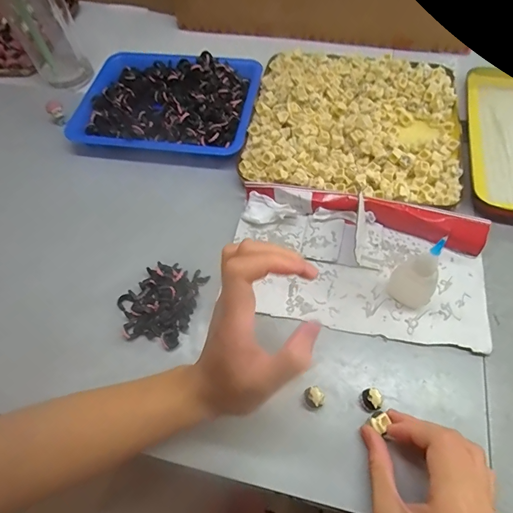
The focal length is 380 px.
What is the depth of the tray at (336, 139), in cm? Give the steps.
Edges: (254, 109), (460, 139)
Actual size ≈ 24.1 cm
Apparent size = √((460 - 254)² + (139 - 109)²) = 208 px
Depth = focal length · actual size / apparent size = 380 · 24.1 / 208 = 44.0 cm
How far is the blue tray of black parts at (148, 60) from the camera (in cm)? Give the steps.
Edges: (83, 96), (252, 112)
Actual size ≈ 21.5 cm
Apparent size = √((252 - 83)² + (112 - 96)²) = 170 px
Depth = focal length · actual size / apparent size = 380 · 21.5 / 170 = 48.1 cm
